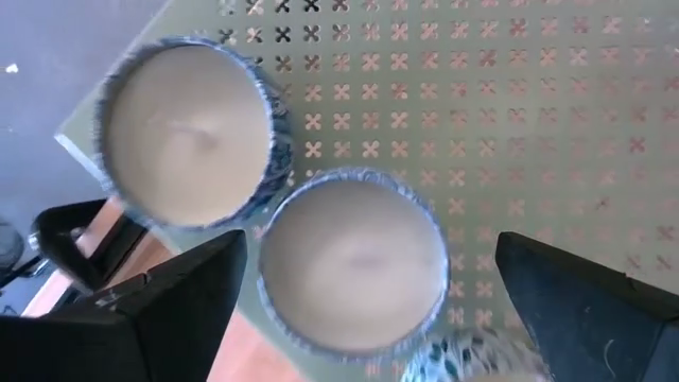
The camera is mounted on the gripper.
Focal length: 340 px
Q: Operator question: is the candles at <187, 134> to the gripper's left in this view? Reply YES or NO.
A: YES
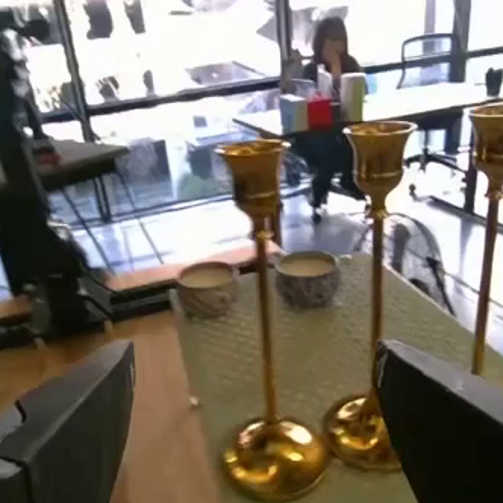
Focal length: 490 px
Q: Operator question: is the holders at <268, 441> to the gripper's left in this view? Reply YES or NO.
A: NO
